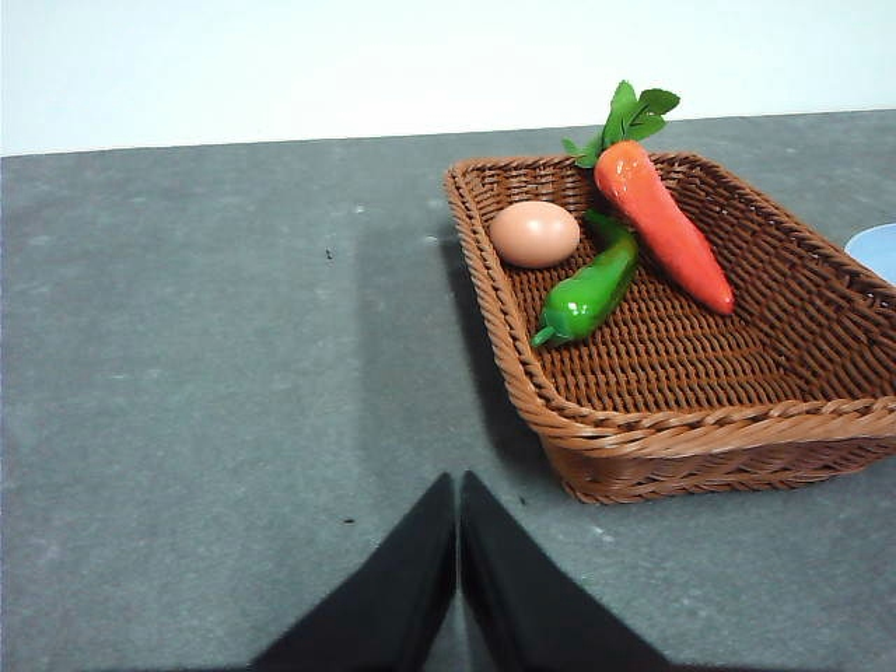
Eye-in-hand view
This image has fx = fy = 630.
Would the horizontal pixel coordinate of the centre be larger than that of the brown wicker basket at (x=682, y=398)?
Answer: no
The red-orange carrot should sit in the middle of the final image. Adding canvas is not allowed, only trimming: which side, right or left?
Answer: left
